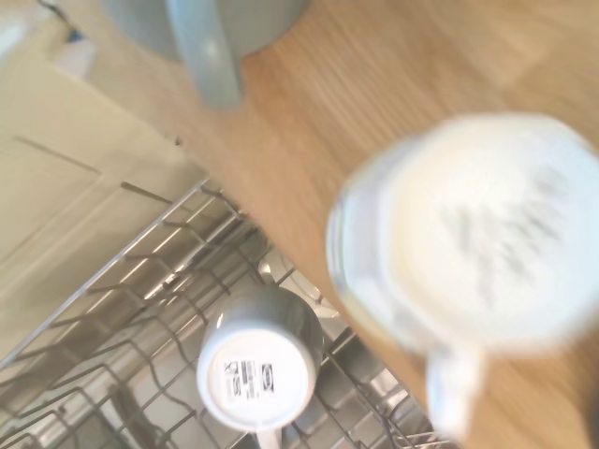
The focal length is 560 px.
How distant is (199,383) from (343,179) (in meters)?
0.262

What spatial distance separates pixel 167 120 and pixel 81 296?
7.69 inches

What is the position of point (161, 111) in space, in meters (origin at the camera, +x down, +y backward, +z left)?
(-0.047, -0.229, 0.060)

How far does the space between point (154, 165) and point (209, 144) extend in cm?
29.6

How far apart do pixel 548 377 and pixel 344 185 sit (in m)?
0.105

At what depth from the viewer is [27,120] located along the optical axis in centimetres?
32.9

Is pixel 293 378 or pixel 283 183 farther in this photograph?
pixel 293 378

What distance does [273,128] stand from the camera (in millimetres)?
226

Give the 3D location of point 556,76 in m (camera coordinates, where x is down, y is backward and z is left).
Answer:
(-0.059, -0.219, -0.096)

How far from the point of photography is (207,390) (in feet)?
1.399

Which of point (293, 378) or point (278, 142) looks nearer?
point (278, 142)

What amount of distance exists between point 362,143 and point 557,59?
8.1cm

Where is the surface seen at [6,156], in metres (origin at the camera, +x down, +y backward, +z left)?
(-0.043, -0.342, 0.182)

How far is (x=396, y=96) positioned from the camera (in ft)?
0.733

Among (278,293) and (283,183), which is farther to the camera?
(278,293)

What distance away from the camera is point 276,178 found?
226 millimetres

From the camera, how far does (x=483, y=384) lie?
21.3 cm

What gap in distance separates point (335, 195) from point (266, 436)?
30.2 cm

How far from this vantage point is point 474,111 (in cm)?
22.1

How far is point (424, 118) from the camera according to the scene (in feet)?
0.731

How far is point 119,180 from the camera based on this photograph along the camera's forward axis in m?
0.483
